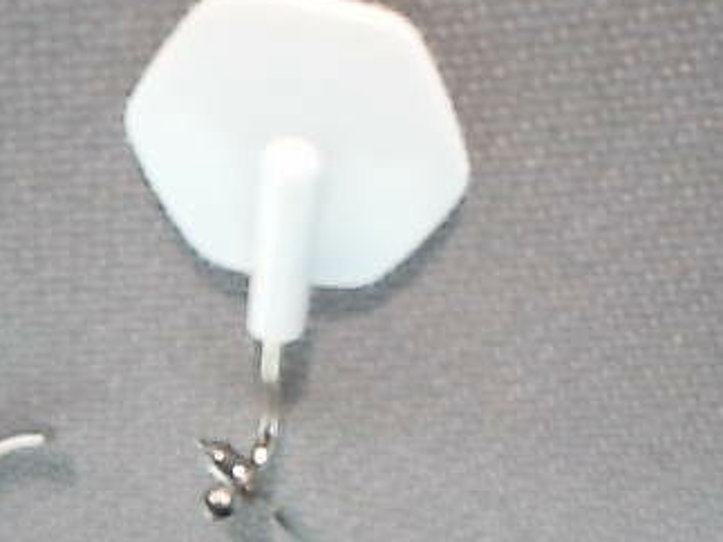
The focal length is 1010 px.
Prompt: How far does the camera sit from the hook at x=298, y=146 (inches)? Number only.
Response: 3.7

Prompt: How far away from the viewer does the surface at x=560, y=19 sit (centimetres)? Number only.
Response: 8.7

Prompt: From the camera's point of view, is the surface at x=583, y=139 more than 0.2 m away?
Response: no

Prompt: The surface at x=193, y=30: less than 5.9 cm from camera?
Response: no

